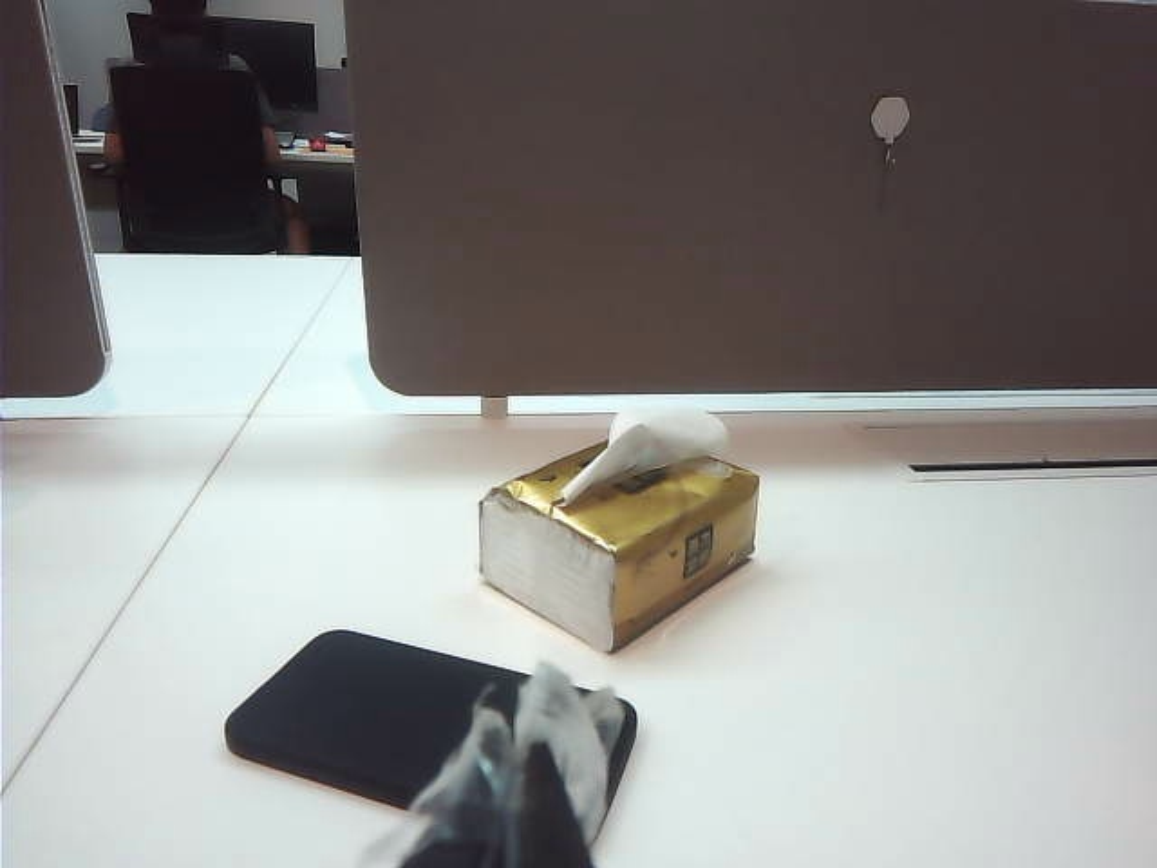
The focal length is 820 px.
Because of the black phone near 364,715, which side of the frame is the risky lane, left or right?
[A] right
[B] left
B
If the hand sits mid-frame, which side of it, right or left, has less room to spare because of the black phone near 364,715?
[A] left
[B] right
A
